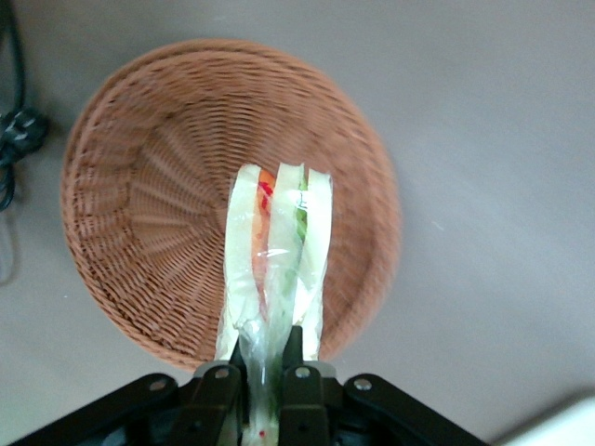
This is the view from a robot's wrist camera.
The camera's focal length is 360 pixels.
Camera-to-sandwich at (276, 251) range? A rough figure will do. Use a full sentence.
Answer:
Relative to the camera, the sandwich at (276, 251) sits at a depth of 155 mm.
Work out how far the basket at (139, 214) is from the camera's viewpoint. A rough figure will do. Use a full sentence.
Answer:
In this image, the depth of the basket at (139, 214) is roughly 352 mm.
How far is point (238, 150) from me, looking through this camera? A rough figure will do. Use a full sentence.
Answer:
The distance between the lens and point (238, 150) is 333 mm.
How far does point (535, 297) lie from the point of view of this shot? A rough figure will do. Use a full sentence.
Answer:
Seen from the camera, point (535, 297) lies at a depth of 335 mm.
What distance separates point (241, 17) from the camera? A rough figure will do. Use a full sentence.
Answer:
Point (241, 17) sits 311 mm from the camera.
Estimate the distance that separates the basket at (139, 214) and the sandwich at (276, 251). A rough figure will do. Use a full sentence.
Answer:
The distance from the basket at (139, 214) to the sandwich at (276, 251) is 247 mm.
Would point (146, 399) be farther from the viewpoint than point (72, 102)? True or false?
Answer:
False
